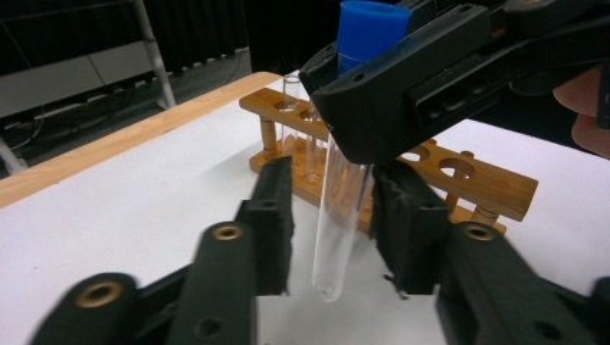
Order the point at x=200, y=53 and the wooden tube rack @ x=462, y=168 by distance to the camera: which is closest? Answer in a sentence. The wooden tube rack @ x=462, y=168 is nearer the lens.
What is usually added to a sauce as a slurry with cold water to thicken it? Cornstarch
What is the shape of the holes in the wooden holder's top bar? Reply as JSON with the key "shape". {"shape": "round"}
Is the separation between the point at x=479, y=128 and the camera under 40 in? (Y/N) Y
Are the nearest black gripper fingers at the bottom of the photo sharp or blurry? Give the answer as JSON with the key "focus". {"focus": "blurry"}
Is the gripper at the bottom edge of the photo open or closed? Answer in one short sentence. The gripper is open.
